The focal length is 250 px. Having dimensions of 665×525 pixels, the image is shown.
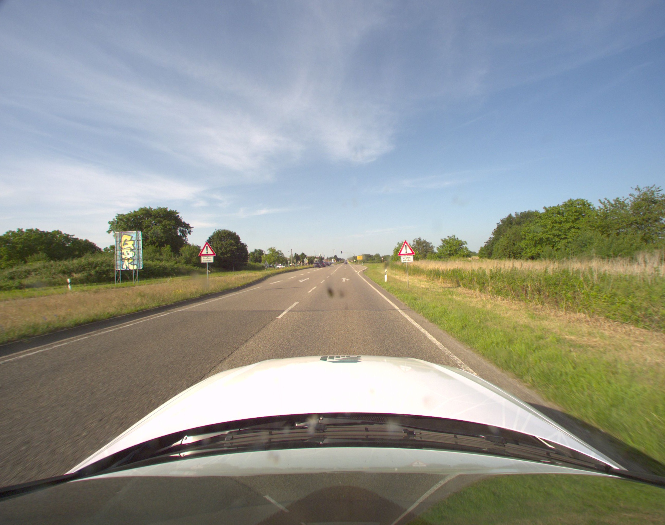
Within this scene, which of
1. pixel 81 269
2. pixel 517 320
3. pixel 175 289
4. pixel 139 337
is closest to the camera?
pixel 139 337

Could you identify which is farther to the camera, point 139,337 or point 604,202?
point 604,202

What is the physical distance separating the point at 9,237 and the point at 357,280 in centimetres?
6981

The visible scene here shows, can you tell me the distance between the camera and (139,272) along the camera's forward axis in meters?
33.9

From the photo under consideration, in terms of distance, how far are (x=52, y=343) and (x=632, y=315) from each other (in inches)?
494

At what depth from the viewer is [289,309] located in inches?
311

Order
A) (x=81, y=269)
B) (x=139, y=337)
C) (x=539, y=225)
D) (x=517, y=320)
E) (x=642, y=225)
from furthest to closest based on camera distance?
1. (x=539, y=225)
2. (x=642, y=225)
3. (x=81, y=269)
4. (x=517, y=320)
5. (x=139, y=337)

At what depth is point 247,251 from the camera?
219ft

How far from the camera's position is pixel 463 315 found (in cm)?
579

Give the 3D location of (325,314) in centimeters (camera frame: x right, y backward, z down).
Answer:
(-33, -710, 152)

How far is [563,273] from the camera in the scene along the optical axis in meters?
8.59

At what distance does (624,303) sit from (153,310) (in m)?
13.1

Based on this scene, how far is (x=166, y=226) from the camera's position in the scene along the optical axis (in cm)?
5636

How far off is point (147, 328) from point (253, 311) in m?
2.70

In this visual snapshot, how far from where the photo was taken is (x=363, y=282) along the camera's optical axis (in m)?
17.7

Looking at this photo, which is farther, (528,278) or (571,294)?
(528,278)

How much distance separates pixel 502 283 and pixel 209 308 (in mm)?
11626

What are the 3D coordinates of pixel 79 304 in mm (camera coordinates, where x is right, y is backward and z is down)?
(-7292, -7041, 1207)

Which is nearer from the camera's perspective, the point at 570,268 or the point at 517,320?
the point at 517,320

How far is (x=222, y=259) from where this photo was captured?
58185 millimetres

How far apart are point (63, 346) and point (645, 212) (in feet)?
174

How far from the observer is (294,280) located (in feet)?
68.5

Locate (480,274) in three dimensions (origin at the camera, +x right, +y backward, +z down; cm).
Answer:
(746, -1299, 72)
